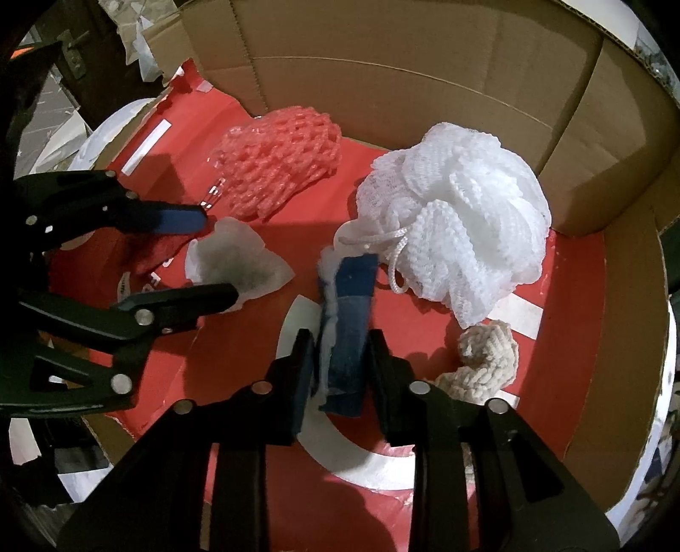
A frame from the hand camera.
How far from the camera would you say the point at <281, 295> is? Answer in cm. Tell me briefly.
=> About 13.9 cm from the camera.
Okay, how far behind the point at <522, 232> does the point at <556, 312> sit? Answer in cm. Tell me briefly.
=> Something like 3.8 cm.
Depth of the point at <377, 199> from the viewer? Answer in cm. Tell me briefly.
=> The depth is 12.0 cm.
